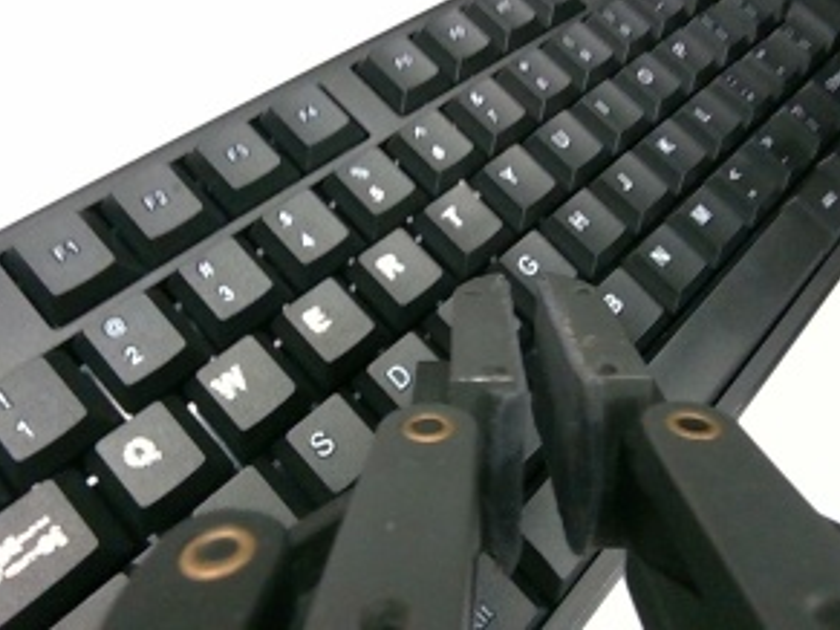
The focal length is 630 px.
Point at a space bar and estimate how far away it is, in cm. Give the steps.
Location: (697, 362)
Endpoints: (715, 285), (765, 329)
Size in the image = √((765 − 715)² + (329 − 285)²) = 67 px
Physical size ≈ 1.6 cm
Distance from the camera = focal length × physical size ÷ size in the image = 630 × 1.6 ÷ 67 = 15.0 cm
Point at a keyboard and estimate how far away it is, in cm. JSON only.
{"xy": [650, 122], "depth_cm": 17.1}
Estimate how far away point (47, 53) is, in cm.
16.1
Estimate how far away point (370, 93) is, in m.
0.152
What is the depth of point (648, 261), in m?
0.146
